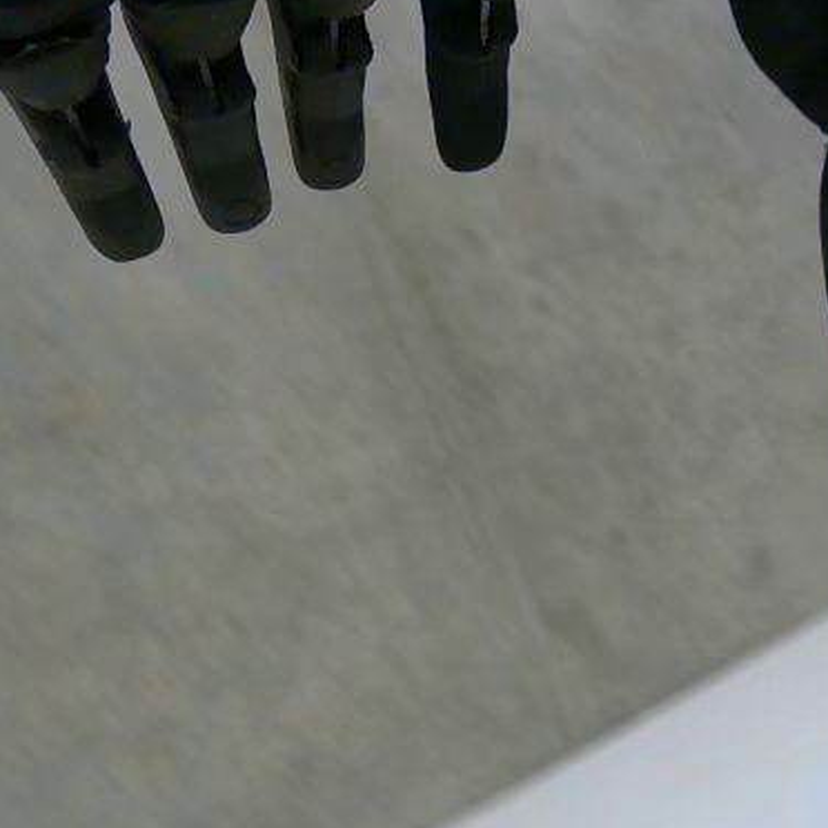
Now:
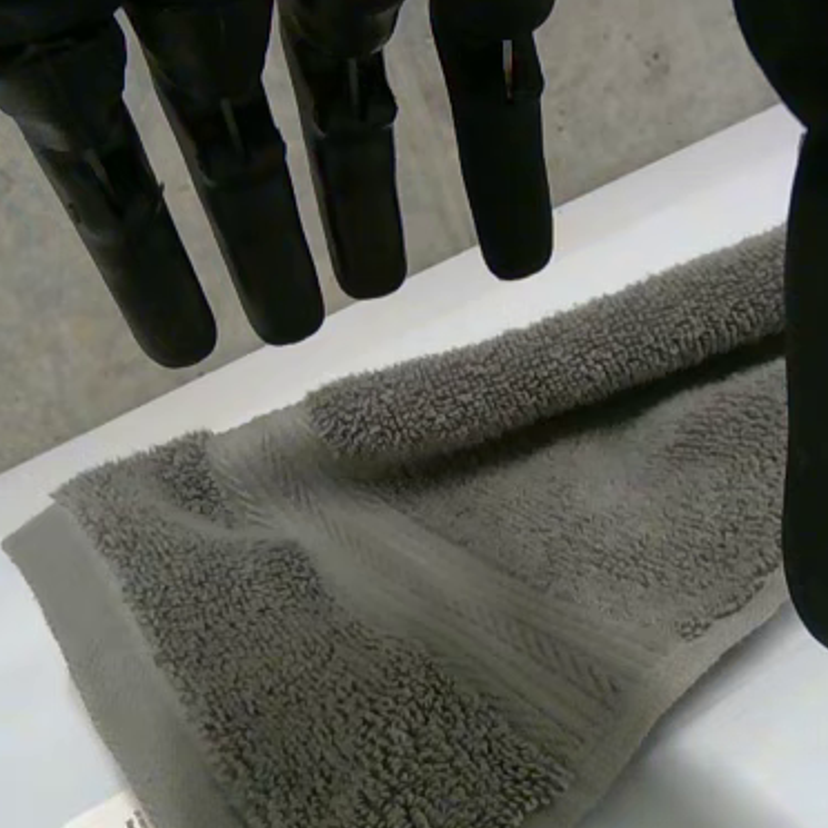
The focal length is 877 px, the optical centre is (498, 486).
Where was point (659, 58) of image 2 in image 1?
[760, 558]
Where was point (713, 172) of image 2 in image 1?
[821, 685]
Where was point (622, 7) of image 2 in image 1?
[721, 520]
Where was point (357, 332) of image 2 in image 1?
out of view
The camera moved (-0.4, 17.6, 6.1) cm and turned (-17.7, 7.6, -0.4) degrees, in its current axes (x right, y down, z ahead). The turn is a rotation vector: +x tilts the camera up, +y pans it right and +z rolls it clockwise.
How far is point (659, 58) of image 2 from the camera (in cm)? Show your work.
Same point in image 1: (760, 558)
Lens distortion: small
Corrected for the turn = (760, 558) rotated by (17.7, -7.6, 0.4) degrees = (641, 286)
Parallax in y = 286 - 58 = 228 px
Pixels from centre = 286 - 486 = -200 px
Depth = (focal length * move down - pixels from centre * move ahead) / parallax = (877 * 17.6 - (-200) * 6.1) / 228 = (15435.2 - (-1220)) / 228 = 16655.2 / 228 = 73.0 cm
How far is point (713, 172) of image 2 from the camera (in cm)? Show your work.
Same point in image 1: (821, 685)
Lens distortion: small
Corrected for the turn = (821, 685) rotated by (17.7, -7.6, 0.4) degrees = (688, 410)
Parallax in y = 410 - 172 = 238 px
Pixels from centre = 410 - 486 = -76 px
Depth = (focal length * move down - pixels from centre * move ahead) / parallax = (877 * 17.6 - (-76) * 6.1) / 238 = (15435.2 - (-463.6)) / 238 = 15898.8 / 238 = 66.8 cm
